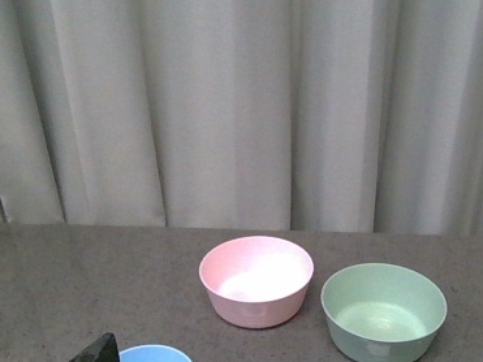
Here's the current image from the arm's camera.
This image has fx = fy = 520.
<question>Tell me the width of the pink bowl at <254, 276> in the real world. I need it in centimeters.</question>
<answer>11.4 cm</answer>
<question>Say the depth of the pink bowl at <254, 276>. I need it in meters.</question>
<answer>Roughly 0.602 m from the viewpoint.</answer>
